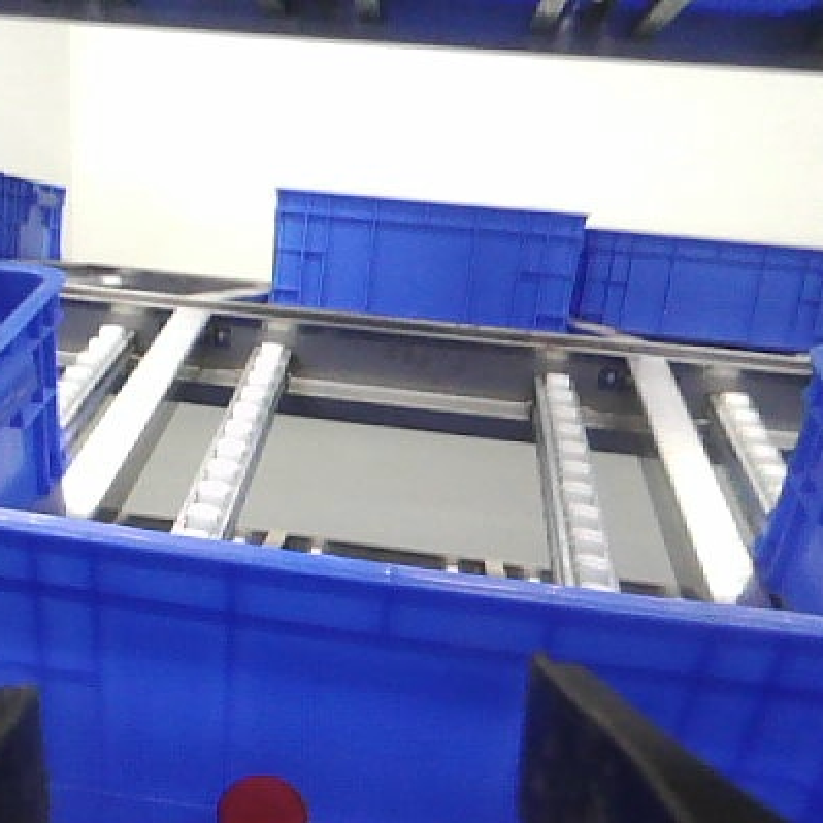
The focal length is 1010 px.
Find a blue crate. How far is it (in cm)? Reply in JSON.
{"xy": [353, 252], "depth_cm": 136.8}
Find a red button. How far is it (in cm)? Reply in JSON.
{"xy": [260, 809], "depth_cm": 42.9}
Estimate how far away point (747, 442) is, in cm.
91.2
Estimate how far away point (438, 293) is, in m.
1.373
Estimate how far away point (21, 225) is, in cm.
173.1
